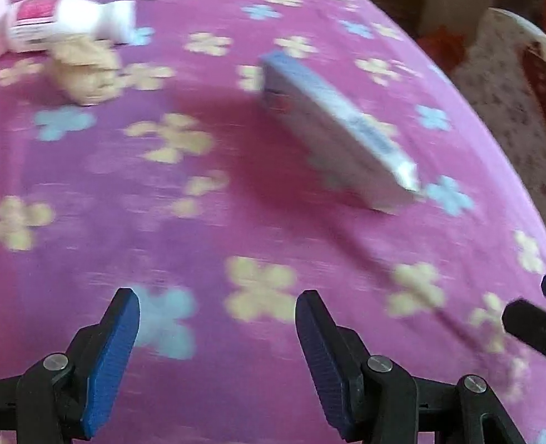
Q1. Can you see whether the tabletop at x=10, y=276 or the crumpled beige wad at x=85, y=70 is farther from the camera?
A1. It would be the crumpled beige wad.

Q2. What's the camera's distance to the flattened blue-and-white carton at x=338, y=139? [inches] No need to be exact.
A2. The depth is 7 in.

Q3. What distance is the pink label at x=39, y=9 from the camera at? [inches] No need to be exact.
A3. 7 in.

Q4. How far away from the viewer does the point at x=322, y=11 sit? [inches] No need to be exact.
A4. Around 14 in.

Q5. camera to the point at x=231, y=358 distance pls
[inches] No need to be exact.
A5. About 6 in from the camera.

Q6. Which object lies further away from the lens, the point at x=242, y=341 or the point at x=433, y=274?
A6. The point at x=433, y=274.

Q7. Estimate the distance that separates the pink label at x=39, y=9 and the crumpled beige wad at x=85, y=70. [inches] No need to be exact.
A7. Looks like 4 in.

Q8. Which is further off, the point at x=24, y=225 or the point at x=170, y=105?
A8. My answer is the point at x=170, y=105.

